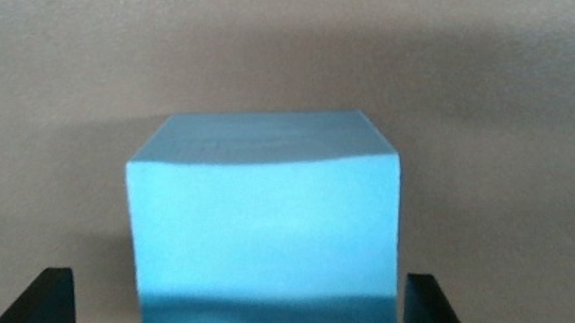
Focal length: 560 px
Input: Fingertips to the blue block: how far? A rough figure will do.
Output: 6cm.
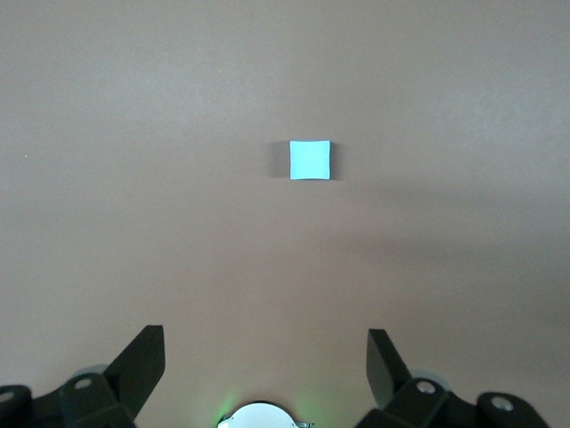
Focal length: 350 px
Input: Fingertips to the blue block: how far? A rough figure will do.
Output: 41cm.
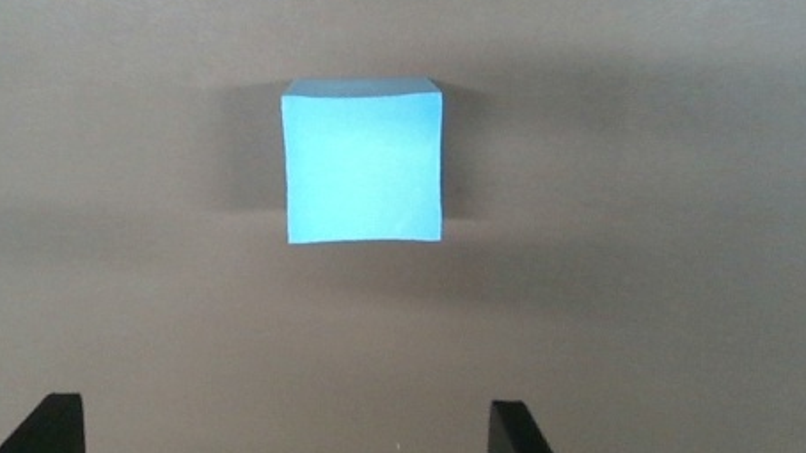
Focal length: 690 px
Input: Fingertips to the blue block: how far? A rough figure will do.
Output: 13cm.
